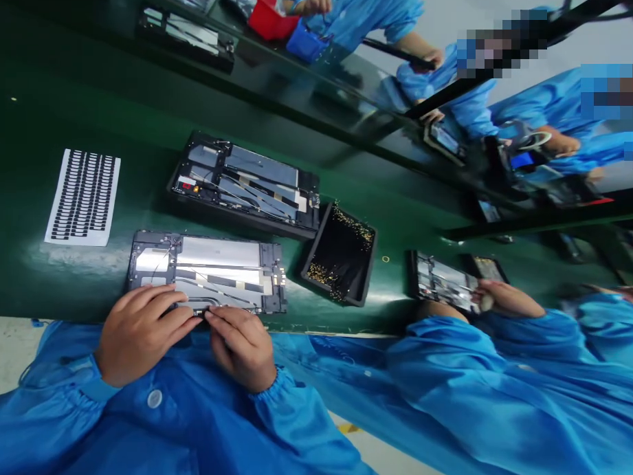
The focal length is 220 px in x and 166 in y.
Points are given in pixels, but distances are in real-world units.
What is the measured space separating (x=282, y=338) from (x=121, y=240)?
595 mm

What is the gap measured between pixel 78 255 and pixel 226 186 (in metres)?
0.237

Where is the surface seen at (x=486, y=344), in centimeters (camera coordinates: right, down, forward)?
(23.7, 22.4, 50.2)

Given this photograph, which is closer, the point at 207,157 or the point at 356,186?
the point at 207,157

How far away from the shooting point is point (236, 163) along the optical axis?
31.7 centimetres

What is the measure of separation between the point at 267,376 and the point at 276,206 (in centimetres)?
30.3

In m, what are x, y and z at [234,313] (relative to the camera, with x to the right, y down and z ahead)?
(-0.094, 0.129, 0.263)

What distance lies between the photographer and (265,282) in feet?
1.153

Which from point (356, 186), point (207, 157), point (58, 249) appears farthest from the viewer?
point (356, 186)

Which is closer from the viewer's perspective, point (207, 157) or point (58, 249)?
point (58, 249)

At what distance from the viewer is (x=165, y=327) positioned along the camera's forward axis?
18.2 cm

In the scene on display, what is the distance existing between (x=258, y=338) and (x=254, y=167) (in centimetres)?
32.1

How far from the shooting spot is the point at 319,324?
436 mm

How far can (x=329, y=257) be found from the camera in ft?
1.619

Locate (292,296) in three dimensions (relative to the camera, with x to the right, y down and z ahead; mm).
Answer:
(-38, 140, 415)

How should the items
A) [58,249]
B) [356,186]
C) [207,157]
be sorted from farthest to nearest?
[356,186] → [207,157] → [58,249]

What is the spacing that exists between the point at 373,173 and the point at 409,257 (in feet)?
1.310

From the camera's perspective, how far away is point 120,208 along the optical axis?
0.233m

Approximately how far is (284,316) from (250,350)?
13.7cm

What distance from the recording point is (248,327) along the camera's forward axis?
25.8cm

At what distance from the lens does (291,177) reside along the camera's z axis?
39.5 cm

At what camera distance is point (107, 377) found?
0.471ft
